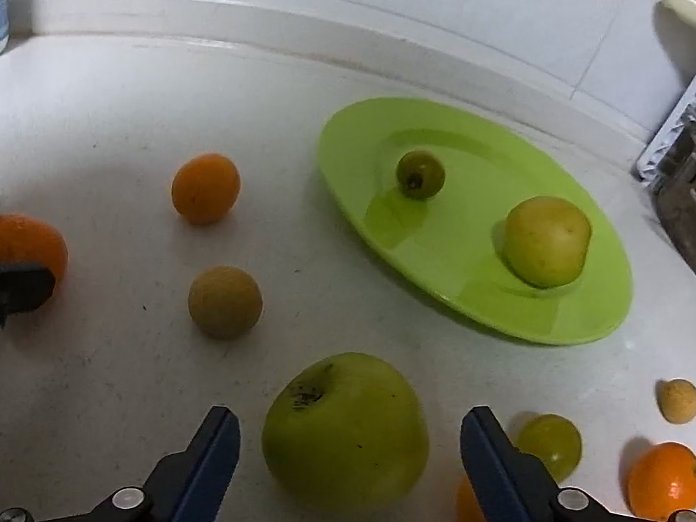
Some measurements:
Which is further into the scene, the big green apple at pixel (346, 432) or the small dark-green fruit?
the small dark-green fruit
What distance is the green plate from the camera at (metres)? A rough figure will do.
0.21 m
Determine whether the small dark-green fruit is narrower than 0.04 m.
yes
How far into the scene is the yellow-green apple at pixel (547, 241), counting from the camera (metres)? A rough figure will do.
0.20 m
